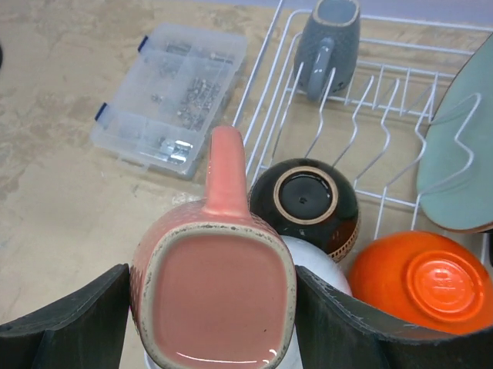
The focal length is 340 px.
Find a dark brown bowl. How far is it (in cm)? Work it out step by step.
Location: (301, 197)
Edge pixels: (259, 177), (358, 225)
Size in the image = sqrt((358 - 259)**2 + (225 - 177)**2) = 110 px
Actual size ~ 9.6 cm
Distance = focal length * actual size / size in the image = 340 * 9.6 / 110 = 29.7 cm
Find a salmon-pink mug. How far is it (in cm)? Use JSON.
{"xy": [212, 270], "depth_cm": 10.5}
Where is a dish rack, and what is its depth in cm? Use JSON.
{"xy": [396, 91], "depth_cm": 40.5}
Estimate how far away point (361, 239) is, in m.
0.344
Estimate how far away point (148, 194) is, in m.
0.409
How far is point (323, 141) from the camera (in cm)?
39.7
